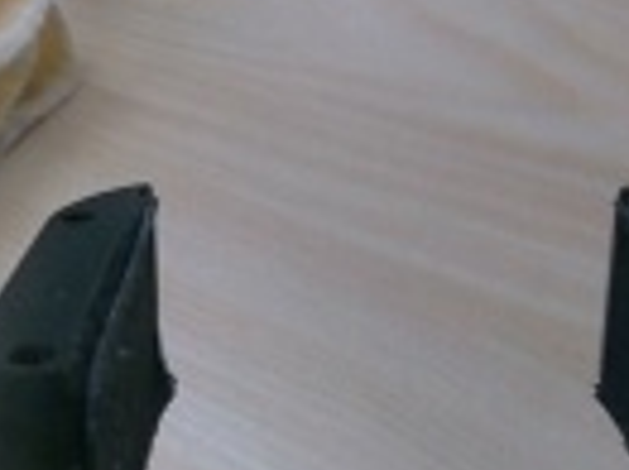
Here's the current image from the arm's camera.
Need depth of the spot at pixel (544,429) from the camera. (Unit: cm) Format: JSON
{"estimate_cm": 17.2}
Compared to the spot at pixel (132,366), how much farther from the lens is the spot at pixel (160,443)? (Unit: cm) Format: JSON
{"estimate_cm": 9.4}
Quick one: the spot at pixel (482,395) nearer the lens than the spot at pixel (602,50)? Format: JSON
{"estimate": true}
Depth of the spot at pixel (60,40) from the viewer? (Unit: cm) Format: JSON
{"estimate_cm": 23.2}
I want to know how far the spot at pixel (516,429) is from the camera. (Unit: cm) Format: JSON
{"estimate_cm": 17.3}
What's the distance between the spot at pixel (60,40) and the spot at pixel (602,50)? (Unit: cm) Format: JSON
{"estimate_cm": 11.9}
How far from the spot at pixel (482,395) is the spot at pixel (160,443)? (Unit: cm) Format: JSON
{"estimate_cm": 5.5}
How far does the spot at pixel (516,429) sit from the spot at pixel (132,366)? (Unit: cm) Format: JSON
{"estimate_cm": 10.2}
